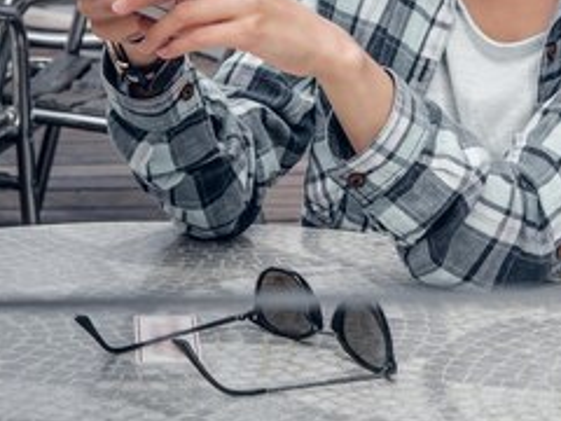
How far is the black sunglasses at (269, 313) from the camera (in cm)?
141.2
